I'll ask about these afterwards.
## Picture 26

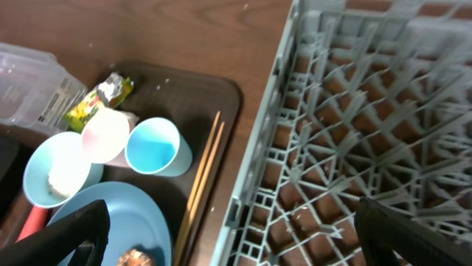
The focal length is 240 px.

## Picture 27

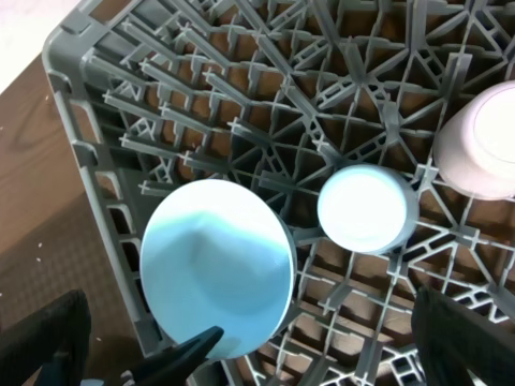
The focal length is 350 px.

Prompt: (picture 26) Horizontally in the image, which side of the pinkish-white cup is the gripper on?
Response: Right

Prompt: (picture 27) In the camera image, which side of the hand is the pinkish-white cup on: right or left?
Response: Right

